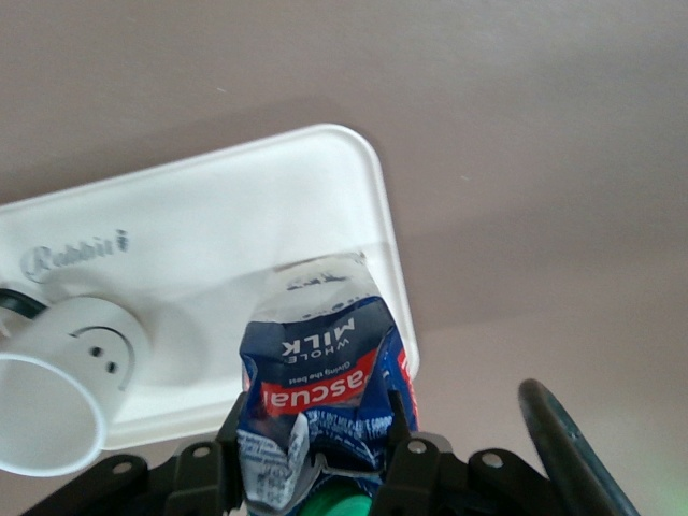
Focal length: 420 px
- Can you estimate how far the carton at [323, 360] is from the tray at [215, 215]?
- About 7.4 in
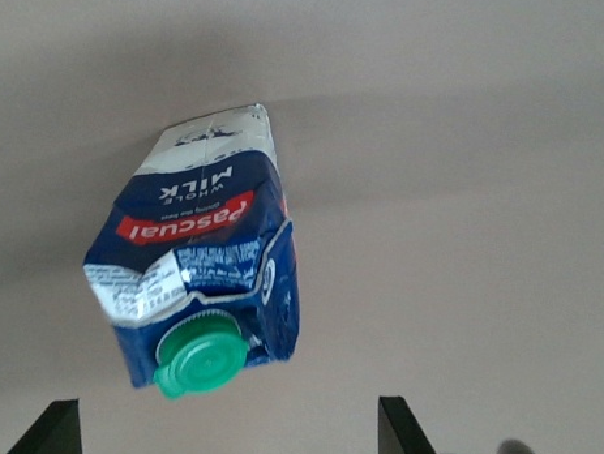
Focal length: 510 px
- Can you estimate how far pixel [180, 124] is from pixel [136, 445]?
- About 12.3 in
